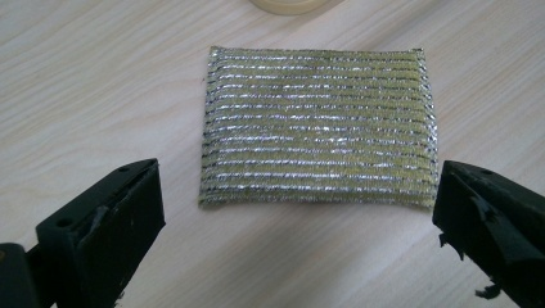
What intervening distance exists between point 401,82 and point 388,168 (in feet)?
0.18

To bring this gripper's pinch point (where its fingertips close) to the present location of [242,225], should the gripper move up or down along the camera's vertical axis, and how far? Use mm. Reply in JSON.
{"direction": "down", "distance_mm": 31}

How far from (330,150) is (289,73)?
54mm

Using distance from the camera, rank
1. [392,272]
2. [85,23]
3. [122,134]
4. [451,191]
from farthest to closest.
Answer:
[85,23] > [122,134] > [392,272] > [451,191]

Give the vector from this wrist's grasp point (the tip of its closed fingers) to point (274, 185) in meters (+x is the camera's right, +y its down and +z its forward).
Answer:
(-0.009, 0.009, 0.035)

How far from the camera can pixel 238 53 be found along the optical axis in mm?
178

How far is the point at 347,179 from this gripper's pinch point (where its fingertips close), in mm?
48

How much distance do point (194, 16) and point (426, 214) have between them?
0.19 m

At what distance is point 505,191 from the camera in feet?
0.22

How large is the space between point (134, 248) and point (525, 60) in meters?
0.24

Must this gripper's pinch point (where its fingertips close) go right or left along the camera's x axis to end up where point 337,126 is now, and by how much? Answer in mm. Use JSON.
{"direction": "right", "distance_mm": 27}

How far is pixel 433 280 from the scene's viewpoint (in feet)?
0.47

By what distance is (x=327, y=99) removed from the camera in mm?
163

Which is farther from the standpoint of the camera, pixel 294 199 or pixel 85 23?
pixel 85 23

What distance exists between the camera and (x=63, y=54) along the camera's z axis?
18.0cm

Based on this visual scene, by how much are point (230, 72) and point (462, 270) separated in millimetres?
169

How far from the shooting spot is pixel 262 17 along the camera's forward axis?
18.6 centimetres

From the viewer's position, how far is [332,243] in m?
0.15

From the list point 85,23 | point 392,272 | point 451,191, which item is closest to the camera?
point 451,191

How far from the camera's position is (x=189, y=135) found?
0.542 ft

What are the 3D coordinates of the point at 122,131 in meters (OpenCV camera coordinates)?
(-0.090, -0.014, 0.166)

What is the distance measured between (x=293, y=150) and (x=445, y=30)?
0.13 metres

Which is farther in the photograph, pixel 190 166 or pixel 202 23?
pixel 202 23

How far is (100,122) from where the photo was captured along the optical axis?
168mm

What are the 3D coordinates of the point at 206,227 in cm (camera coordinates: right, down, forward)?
(-3.6, 4.0, 15.1)

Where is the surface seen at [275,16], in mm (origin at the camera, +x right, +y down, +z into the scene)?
(2, -93, 186)

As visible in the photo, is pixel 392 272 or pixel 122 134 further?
pixel 122 134
